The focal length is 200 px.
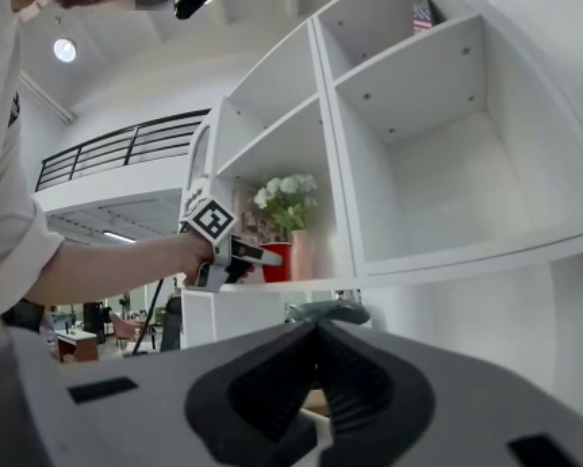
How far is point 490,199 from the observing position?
0.283m

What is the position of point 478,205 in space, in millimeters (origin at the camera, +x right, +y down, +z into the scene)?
(366, -50, 302)

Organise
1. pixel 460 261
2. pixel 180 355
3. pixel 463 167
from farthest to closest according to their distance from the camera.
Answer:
1. pixel 463 167
2. pixel 460 261
3. pixel 180 355

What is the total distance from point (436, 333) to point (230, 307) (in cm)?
78.4

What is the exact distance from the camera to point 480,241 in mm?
298

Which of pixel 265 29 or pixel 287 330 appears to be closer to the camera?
pixel 287 330

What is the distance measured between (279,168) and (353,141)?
30.0cm

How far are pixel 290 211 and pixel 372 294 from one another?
1.165 meters

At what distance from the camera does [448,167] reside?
0.344 m

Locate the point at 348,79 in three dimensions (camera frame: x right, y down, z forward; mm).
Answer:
(86, -248, 266)

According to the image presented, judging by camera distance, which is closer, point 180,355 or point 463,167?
point 180,355

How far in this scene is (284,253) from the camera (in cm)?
43.3

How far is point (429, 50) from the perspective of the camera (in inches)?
7.53

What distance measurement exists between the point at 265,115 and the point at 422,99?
0.595 m

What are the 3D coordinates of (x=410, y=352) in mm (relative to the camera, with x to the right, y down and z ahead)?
(46, 49, 68)

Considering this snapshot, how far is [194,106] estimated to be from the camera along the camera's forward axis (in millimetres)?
2710

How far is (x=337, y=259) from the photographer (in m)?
0.527

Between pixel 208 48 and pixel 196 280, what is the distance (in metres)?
4.432

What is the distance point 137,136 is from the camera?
8.983 ft

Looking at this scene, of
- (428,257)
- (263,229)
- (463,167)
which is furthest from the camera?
(263,229)

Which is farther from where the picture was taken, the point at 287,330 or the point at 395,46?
the point at 395,46

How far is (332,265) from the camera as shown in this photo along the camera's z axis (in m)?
0.537

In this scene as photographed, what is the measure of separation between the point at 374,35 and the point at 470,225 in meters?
0.547
